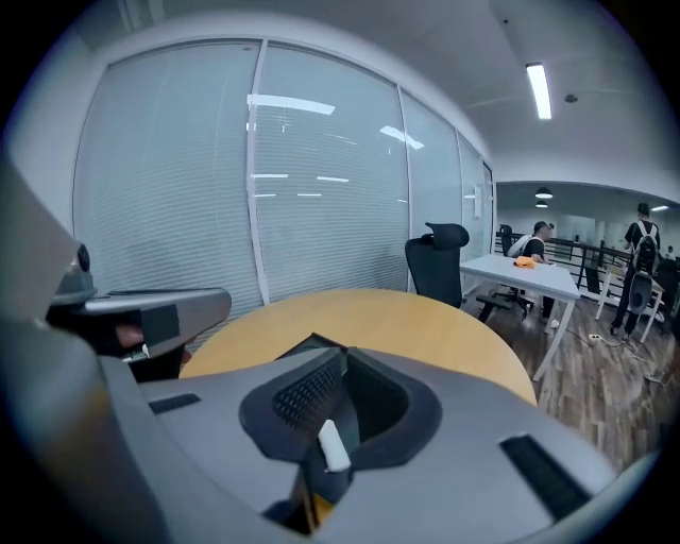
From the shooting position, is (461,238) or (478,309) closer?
(461,238)

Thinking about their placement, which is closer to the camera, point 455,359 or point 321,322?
point 455,359

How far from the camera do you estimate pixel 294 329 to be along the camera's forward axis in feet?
1.73

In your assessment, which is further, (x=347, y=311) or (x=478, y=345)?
(x=347, y=311)

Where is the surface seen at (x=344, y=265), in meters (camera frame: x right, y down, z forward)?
(0.007, -0.041, 0.940)

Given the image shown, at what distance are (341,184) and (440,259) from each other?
711mm

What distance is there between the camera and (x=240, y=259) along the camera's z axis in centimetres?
66.1

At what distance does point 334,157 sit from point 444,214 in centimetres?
122.5

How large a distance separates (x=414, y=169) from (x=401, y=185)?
23.2cm

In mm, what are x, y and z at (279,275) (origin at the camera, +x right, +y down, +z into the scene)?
(-314, 18, 765)

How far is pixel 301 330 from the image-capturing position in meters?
0.52

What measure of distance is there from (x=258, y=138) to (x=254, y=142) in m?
0.03

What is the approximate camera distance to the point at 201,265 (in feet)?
1.88

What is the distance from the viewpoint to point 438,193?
4.225 feet

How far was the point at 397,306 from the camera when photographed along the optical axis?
2.150 feet

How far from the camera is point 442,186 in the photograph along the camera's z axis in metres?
1.31

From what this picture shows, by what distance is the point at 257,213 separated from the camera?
656 millimetres
